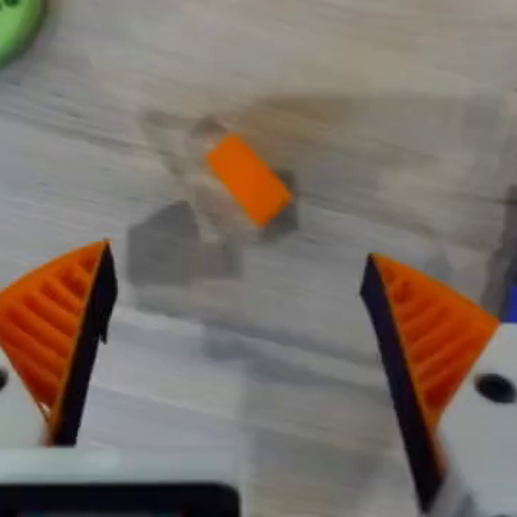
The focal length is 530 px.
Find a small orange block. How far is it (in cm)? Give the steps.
Pixel: (257, 188)
Edges: (231, 192), (265, 163)
Apparent size = √((265 − 231)² + (192 − 163)²) = 45 px
Physical size ≈ 2.1 cm
Distance = focal length × physical size / apparent size = 530 × 2.1 / 45 = 24.7 cm
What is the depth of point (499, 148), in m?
0.309
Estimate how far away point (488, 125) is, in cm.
30.7
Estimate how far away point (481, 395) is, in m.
0.116
